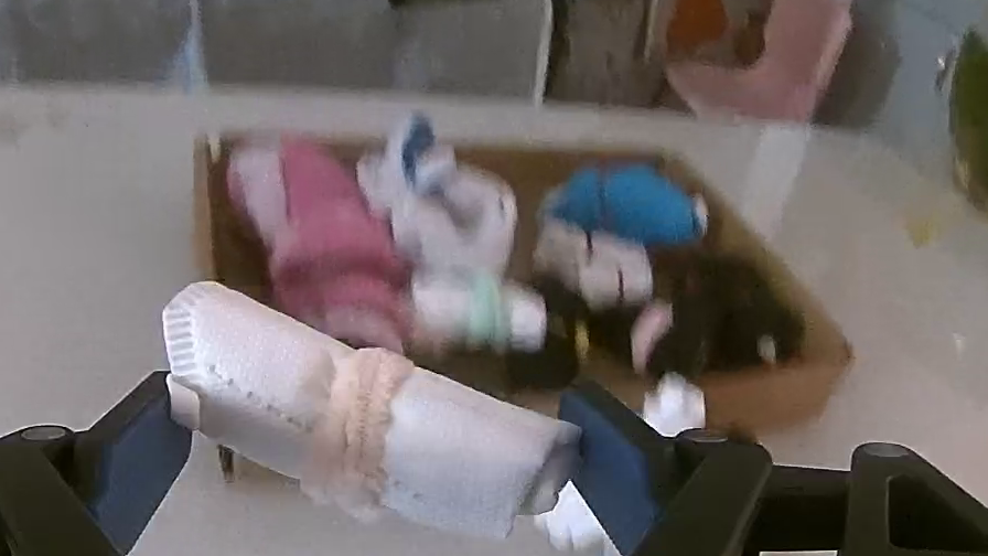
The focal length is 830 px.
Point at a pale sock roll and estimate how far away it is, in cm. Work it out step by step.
Location: (258, 380)
Endpoints: (324, 498), (381, 354)
Size in the image = √((381 - 324)² + (498 - 354)²) = 155 px
Actual size ≈ 2.6 cm
Distance from the camera = focal length · actual size / size in the image = 830 · 2.6 / 155 = 13.9 cm
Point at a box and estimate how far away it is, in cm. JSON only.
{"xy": [766, 399], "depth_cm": 36.7}
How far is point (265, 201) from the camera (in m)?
0.420
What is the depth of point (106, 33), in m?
1.183
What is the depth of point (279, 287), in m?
0.385
